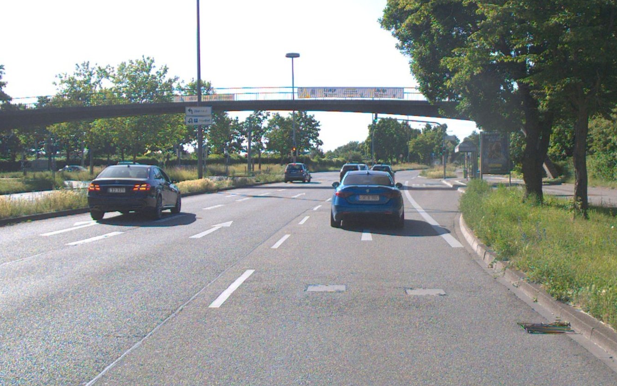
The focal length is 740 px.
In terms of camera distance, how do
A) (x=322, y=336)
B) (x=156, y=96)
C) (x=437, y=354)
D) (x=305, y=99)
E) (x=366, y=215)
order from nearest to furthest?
(x=437, y=354) → (x=322, y=336) → (x=366, y=215) → (x=305, y=99) → (x=156, y=96)

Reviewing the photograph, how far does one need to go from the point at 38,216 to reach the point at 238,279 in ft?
41.0

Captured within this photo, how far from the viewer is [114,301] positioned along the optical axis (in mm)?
8850

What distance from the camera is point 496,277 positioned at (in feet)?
35.2

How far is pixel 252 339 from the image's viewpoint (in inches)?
274

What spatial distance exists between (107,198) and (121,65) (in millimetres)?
51606

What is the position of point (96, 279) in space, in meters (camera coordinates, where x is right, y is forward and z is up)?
(-2.91, 10.59, -1.14)

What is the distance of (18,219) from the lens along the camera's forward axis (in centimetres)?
2016

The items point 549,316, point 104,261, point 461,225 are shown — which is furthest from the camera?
point 461,225

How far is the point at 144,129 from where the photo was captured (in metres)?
65.6

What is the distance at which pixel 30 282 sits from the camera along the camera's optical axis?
10.5 m

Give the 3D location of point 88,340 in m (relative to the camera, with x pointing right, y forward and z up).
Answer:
(-1.97, 6.89, -1.25)

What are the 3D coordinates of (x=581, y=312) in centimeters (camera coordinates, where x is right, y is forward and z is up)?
(283, 755, -118)

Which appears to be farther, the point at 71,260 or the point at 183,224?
the point at 183,224

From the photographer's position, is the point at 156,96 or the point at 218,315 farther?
the point at 156,96

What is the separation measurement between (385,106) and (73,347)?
50976 mm

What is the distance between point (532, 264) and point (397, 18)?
579 inches

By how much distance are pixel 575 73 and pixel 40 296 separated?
1310 centimetres

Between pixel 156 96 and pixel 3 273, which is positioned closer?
pixel 3 273

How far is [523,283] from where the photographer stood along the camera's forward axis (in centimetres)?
970

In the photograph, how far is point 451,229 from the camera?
742 inches

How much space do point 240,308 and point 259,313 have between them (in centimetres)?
28

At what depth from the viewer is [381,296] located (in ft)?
30.0
